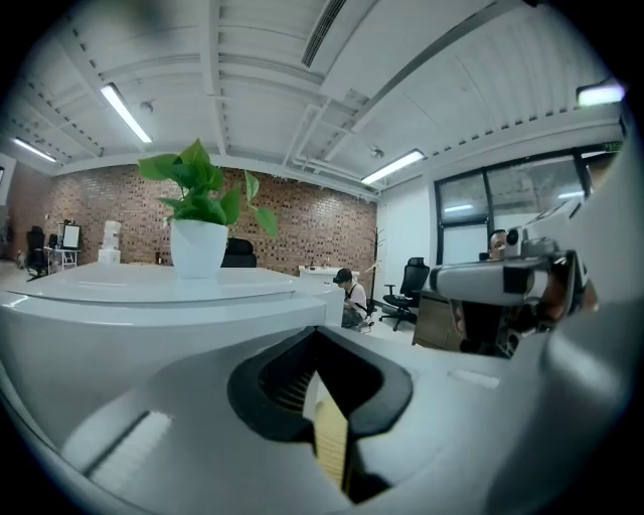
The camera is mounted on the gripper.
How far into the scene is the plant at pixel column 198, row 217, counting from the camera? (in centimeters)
19.2 centimeters
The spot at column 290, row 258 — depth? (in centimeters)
273.8 centimeters
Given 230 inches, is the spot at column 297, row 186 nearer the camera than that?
yes
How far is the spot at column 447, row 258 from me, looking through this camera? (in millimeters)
2246 millimeters
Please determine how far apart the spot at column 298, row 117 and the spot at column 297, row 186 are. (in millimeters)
1250 millimeters
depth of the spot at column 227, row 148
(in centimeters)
219.0 centimeters
